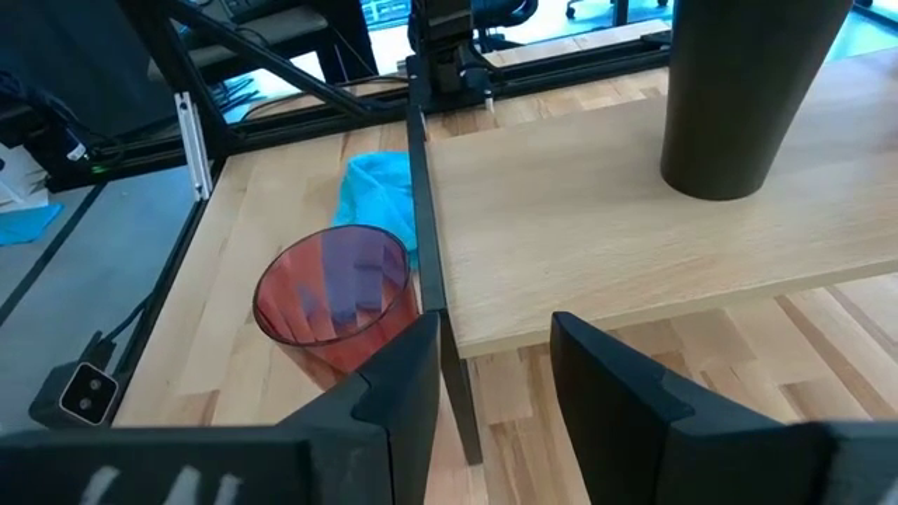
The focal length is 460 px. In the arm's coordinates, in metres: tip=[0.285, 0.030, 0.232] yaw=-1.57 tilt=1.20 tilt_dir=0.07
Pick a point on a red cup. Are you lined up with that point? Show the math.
Red cup: pixel (316, 281)
Going straight down, the gripper lands: below the picture
Error right in the picture ≈ -0.123 m
Error up in the picture ≈ 0.141 m
Picture right, in the arm's axes = (cos(yaw), sin(yaw)) = (cos(-1.57), sin(-1.57)) = (0.001, -1.000)
Picture up, in the arm's axes = (-sin(yaw), cos(yaw)) = (1.000, 0.001)
Move = error right × picture right + error up × picture up = -0.123 × (0.001, -1.000) + 0.141 × (1.000, 0.001) = (0.141, 0.123) m
Target = tip + move = (0.285, 0.030) + (0.141, 0.123) = (0.426, 0.153) m
Distance to move = √(0.141² + 0.123²) = 0.187 m
Lined up (within 0.02 m)? 0.187 ≥ 0.02, so no
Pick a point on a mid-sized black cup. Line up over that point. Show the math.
Mid-sized black cup: pixel (749, 48)
Going straight down, the gripper lands: below the picture
Error right in the picture ≈ 0.122 m
Error up in the picture ≈ 0.146 m
Picture right, in the arm's axes = (cos(yaw), sin(yaw)) = (cos(-1.57), sin(-1.57)) = (0.001, -1.000)
Picture up, in the arm's axes = (-sin(yaw), cos(yaw)) = (1.000, 0.001)
Move = error right × picture right + error up × picture up = 0.122 × (0.001, -1.000) + 0.146 × (1.000, 0.001) = (0.146, -0.122) m
Target = tip + move = (0.285, 0.030) + (0.146, -0.122) = (0.431, -0.092) m
Distance to move = √(0.146² + (-0.122)²) = 0.190 m
Lined up already (within 0.02 m)? 0.190 ≥ 0.02, so no
